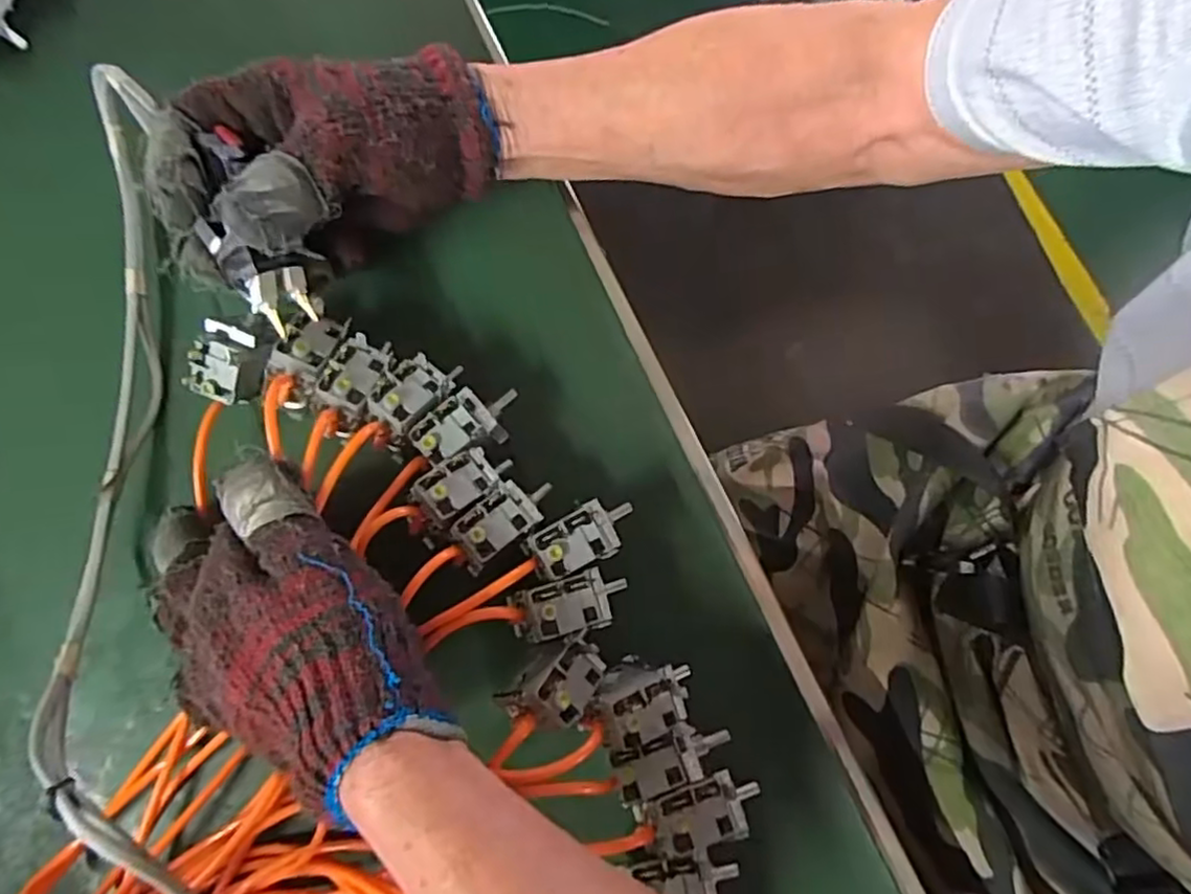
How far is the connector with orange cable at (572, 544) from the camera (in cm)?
32.9
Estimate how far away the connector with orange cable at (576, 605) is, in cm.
31.8
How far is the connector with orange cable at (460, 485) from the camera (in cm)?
33.1
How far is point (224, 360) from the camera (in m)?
0.33
